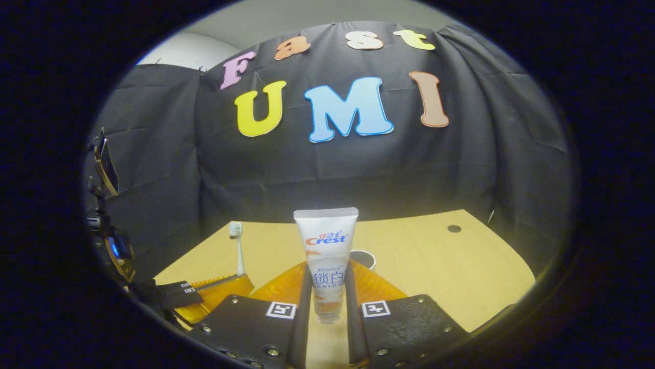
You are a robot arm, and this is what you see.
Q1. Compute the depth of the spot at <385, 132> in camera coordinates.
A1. 58.0 cm.

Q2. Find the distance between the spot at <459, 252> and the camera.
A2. 30.3 cm.

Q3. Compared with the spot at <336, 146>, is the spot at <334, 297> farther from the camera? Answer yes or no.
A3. No.

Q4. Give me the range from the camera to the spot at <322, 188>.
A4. 69.8 cm.

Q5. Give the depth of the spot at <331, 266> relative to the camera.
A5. 11.2 cm.

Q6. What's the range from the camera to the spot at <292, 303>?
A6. 7.1 cm.

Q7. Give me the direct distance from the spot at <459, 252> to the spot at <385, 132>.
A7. 54.2 cm.

